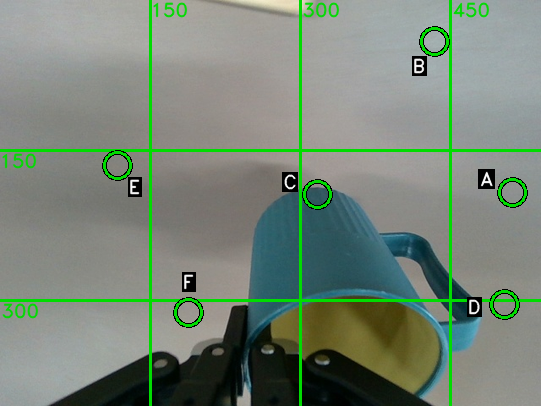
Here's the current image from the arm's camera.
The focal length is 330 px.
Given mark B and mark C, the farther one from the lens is mark B.
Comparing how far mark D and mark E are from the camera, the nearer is mark E.
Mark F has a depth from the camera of 34 centimeters.
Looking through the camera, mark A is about 28 centimeters away.
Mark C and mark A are 20 centimeters apart.
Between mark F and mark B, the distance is 33 centimeters.
